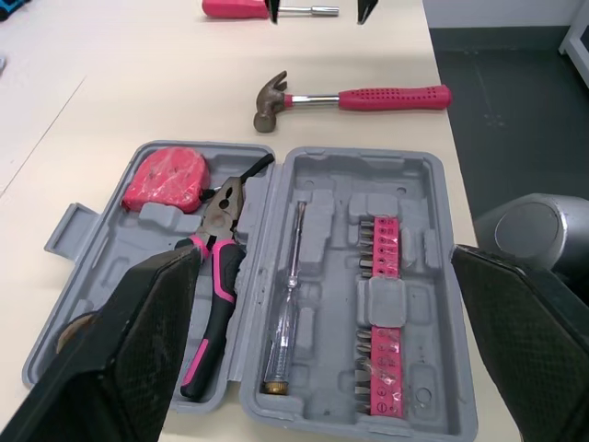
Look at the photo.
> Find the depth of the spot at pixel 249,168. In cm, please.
28.4 cm
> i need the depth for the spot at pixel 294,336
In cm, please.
21.0 cm
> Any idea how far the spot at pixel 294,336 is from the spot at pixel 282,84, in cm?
25.0 cm
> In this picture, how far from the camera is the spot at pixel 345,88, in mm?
357 mm
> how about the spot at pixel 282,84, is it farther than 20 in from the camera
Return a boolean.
false
